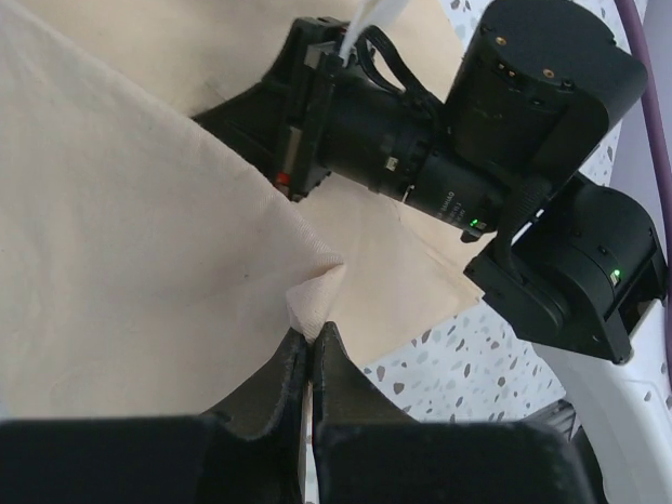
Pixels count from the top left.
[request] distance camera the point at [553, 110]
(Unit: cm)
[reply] Depth: 16.5 centimeters.
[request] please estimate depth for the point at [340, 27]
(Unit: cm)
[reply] Approximately 22.7 centimeters.
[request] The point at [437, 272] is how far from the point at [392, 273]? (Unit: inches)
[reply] Close to 2.9 inches.
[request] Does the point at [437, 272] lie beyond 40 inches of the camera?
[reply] No
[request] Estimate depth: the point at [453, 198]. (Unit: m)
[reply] It's 0.228 meters away.
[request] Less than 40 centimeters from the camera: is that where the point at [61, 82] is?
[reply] Yes
